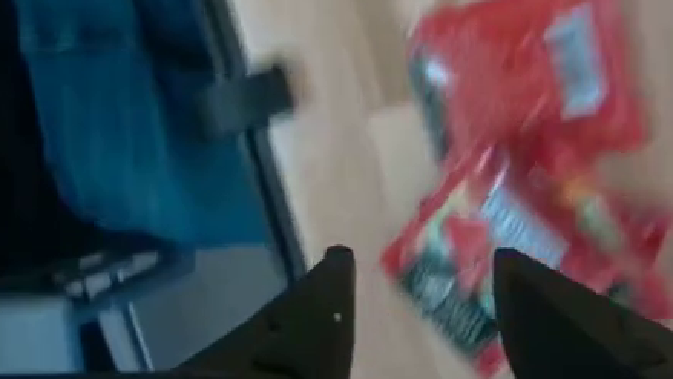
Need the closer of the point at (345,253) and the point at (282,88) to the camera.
It's the point at (345,253).
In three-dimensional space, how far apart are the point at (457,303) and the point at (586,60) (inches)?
The distance is about 4.0 inches.
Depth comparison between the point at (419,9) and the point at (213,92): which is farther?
The point at (213,92) is the more distant one.
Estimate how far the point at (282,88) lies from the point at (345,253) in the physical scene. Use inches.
About 5.4 inches apart.
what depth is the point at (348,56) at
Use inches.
The point at (348,56) sits about 8.2 inches away.
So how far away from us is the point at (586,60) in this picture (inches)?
The depth is 6.3 inches.
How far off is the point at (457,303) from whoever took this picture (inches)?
It's roughly 7.6 inches from the lens.
